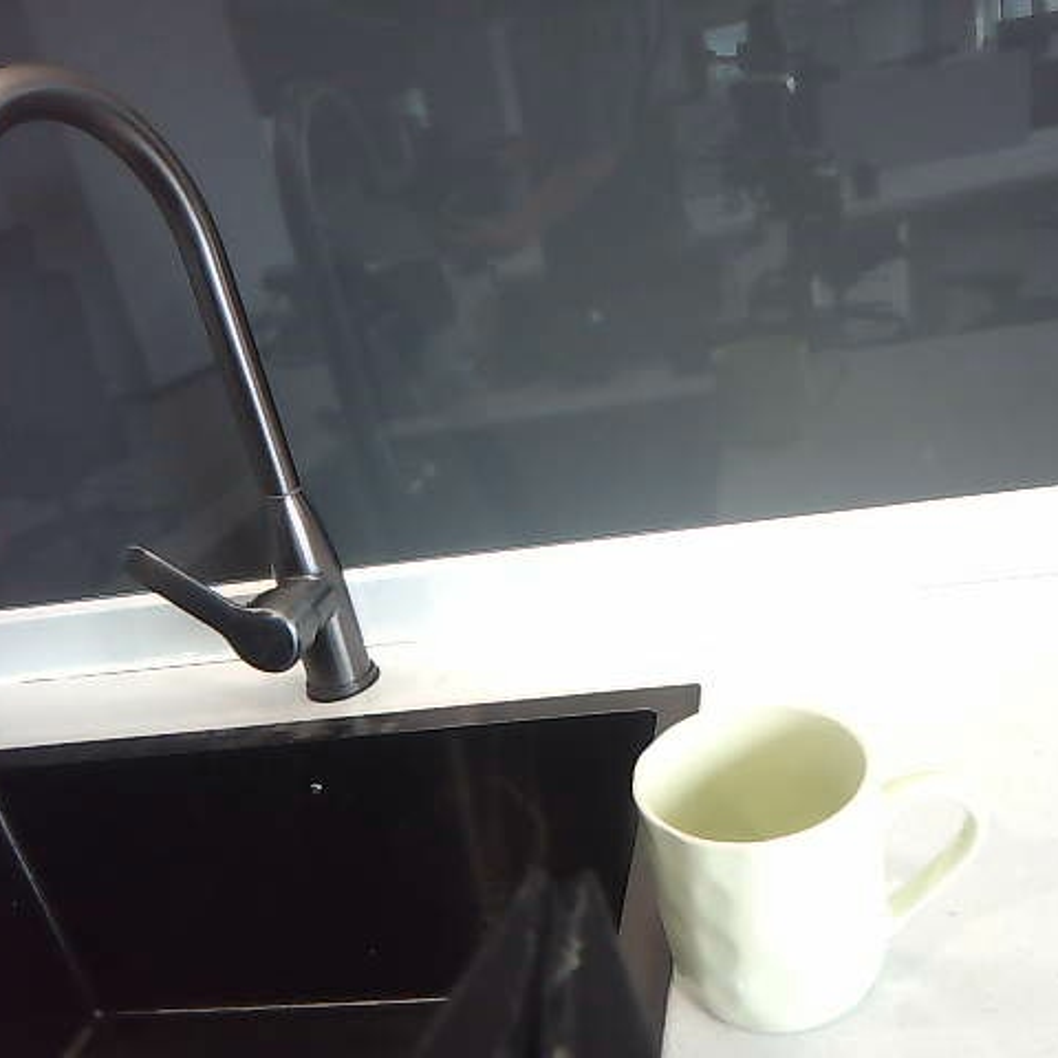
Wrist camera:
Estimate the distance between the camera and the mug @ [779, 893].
About 341 mm

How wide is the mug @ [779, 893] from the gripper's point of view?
About 115 mm

